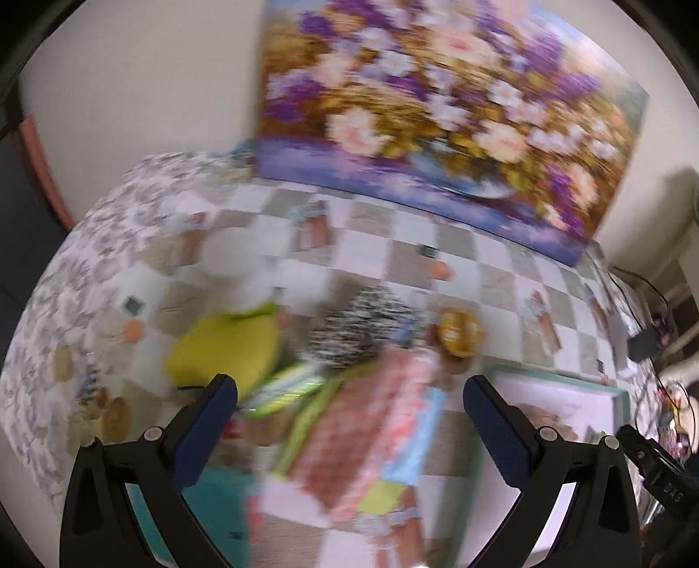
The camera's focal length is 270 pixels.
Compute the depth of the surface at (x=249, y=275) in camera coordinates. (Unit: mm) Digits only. 292
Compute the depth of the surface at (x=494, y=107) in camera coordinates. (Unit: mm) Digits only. 248
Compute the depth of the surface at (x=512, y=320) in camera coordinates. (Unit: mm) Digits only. 296
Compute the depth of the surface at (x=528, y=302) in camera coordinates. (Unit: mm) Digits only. 313
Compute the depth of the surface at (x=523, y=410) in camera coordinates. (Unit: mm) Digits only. 234
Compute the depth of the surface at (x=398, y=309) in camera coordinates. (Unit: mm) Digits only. 255
